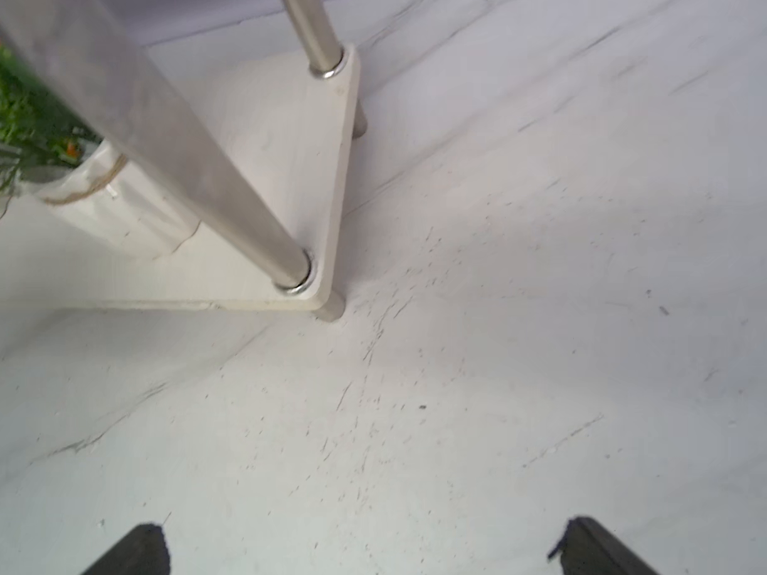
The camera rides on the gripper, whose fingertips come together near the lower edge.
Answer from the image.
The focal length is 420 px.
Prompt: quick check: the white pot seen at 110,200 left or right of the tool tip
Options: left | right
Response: left

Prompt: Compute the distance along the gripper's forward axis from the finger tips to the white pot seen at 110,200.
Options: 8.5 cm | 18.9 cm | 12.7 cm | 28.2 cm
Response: 18.9 cm

